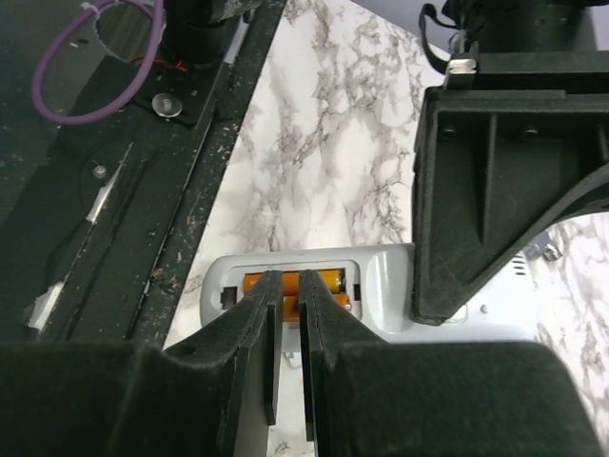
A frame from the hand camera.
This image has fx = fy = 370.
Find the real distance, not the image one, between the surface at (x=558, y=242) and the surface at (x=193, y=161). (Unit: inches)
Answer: 21.1 in
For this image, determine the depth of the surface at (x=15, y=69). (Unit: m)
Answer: 0.352 m
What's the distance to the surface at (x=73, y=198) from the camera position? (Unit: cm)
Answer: 33.2 cm
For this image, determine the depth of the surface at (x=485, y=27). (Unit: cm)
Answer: 16.9 cm
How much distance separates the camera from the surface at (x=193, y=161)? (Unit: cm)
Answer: 39.4 cm
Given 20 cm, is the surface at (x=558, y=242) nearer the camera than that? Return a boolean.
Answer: false
